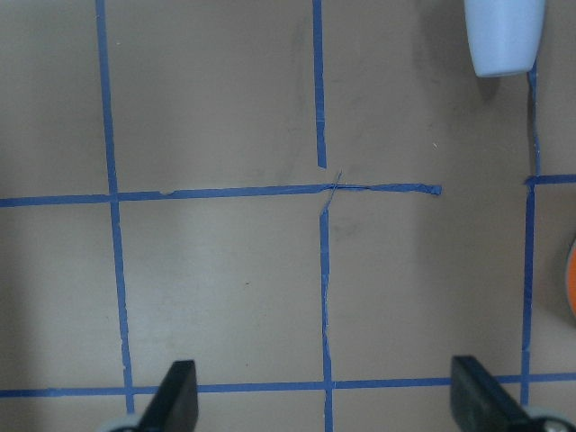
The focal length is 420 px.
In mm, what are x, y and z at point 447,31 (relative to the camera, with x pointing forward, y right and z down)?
(462, 176, -207)

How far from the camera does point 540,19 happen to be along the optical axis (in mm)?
409

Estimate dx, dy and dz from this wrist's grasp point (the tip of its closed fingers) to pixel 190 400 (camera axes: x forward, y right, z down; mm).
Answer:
(-23, -45, 2)

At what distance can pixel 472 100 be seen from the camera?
0.469 meters

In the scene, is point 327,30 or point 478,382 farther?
point 327,30

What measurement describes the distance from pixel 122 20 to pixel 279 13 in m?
0.175

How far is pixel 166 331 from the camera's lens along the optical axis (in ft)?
1.653

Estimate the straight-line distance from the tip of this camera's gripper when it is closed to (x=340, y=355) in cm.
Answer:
36.3

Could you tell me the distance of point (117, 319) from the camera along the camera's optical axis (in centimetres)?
50.4

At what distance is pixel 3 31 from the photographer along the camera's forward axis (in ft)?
1.539

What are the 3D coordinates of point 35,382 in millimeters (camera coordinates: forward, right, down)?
(514, -314, 204)

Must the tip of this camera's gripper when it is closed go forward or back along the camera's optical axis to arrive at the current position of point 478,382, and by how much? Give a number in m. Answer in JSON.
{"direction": "back", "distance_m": 0.035}

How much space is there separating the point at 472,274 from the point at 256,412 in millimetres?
310

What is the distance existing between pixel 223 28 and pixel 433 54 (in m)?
0.235

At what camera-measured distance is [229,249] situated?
0.491 metres

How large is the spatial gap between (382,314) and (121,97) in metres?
0.393

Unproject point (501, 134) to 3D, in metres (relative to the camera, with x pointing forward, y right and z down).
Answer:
(0.472, 0.241, -0.094)

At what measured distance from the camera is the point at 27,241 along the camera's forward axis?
49.5 centimetres

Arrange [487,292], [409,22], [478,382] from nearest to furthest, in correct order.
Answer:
1. [478,382]
2. [409,22]
3. [487,292]

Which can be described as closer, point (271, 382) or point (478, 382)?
point (478, 382)

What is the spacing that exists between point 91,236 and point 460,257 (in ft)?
1.424

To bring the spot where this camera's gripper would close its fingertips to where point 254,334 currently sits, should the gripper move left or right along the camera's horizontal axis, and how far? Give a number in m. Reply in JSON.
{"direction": "left", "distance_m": 0.054}

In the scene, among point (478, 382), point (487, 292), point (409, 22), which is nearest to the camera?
point (478, 382)

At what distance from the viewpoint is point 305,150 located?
0.477 meters

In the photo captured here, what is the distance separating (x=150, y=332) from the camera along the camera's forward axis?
504mm

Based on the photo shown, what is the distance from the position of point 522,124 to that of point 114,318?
1.726ft
